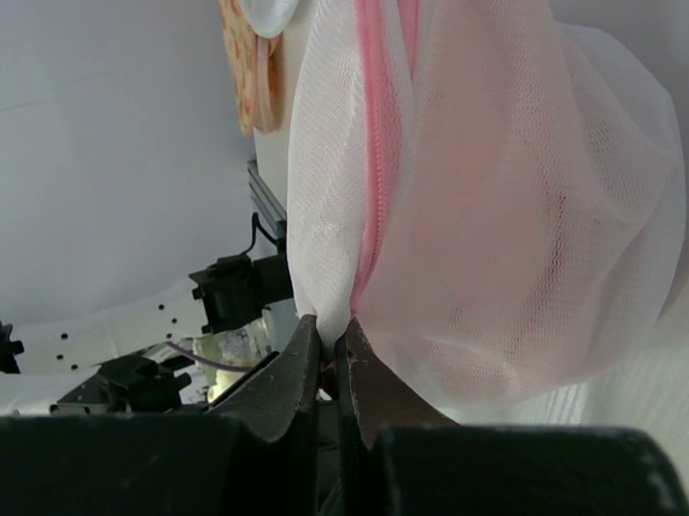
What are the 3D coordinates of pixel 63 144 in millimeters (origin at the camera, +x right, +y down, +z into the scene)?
(-436, -177, 726)

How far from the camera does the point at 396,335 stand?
152 mm

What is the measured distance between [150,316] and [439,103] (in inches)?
19.32

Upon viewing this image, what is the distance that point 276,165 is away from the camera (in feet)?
2.17

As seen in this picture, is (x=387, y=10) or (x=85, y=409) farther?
(x=85, y=409)

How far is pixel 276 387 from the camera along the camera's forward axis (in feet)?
0.29

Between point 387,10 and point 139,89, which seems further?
point 139,89

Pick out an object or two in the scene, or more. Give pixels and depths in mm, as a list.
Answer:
- pink zip (374, 145): 108 mm
- pale pink bra (537, 206): 142 mm

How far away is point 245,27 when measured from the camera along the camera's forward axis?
20.26 inches

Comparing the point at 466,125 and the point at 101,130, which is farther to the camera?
the point at 101,130

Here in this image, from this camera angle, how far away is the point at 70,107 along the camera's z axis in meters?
0.70

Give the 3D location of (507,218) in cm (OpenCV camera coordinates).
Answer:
(5.0, -1.2, 14.4)

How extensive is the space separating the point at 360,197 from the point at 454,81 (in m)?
0.04

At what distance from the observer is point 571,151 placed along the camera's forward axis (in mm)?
135

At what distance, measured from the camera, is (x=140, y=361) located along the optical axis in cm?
34.2

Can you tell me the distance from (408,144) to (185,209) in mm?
818

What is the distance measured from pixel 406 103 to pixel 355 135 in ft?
0.04

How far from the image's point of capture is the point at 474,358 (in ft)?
0.53
